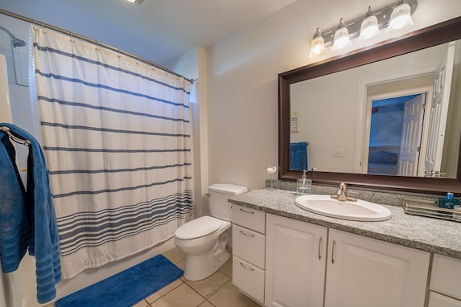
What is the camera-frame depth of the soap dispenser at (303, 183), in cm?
140.9
